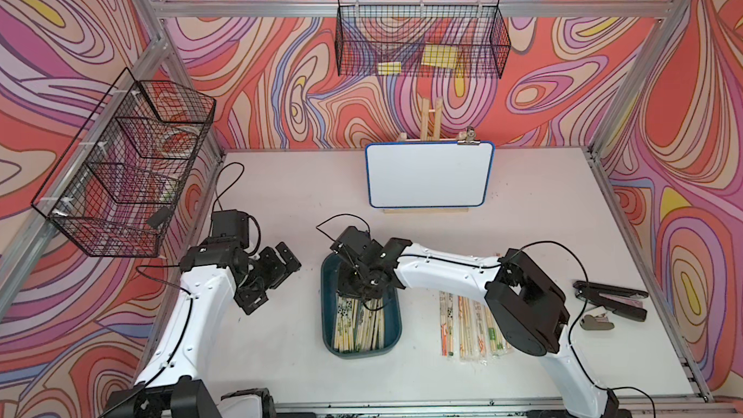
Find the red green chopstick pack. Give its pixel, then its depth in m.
(466, 310), 0.902 m
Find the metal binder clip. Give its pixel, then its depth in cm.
(466, 137), 88.3 cm
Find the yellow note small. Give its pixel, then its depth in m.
(383, 69), 0.844 m
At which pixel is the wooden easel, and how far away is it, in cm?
(425, 138), 91.6 cm
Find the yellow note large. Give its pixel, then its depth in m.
(435, 55), 0.913 m
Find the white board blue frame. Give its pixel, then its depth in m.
(416, 174), 0.964 m
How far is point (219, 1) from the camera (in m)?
0.914
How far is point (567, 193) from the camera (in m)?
1.126
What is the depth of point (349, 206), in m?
1.085
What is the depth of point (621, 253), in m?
1.013
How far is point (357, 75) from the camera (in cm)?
107.9
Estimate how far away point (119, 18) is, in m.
0.828
